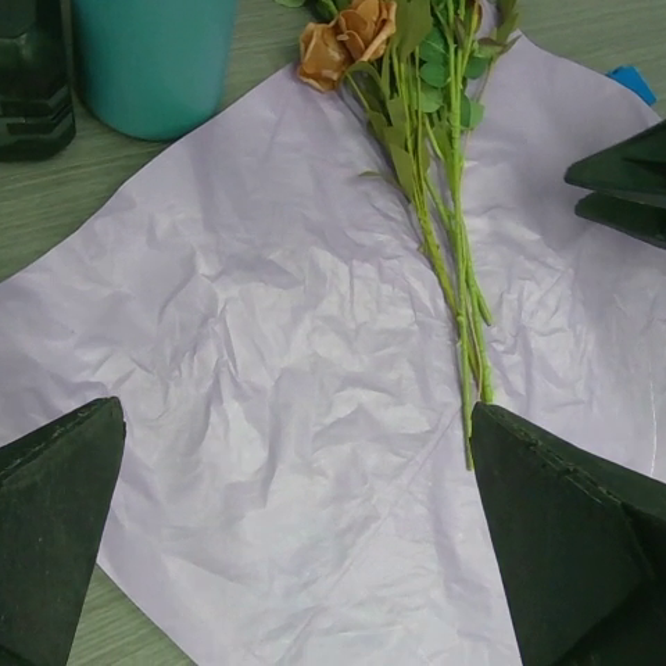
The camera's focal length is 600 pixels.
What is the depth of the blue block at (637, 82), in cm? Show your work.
Real size ~ 4.1 cm
Endpoints: (616, 68), (654, 94)
Size in the image = sqrt((654 - 616)**2 + (94 - 68)**2) = 46 px
Depth = focal length * real size / size in the image = 600 * 4.1 / 46 = 53.5 cm
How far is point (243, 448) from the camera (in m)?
0.38
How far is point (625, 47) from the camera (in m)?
0.57
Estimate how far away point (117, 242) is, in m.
0.37
